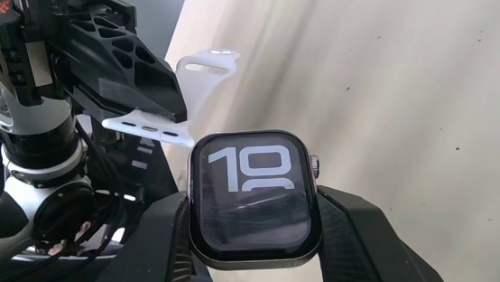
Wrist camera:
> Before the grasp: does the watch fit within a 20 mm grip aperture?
no
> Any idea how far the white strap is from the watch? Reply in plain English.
approx 41 mm
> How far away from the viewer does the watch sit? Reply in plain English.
95 mm or so.
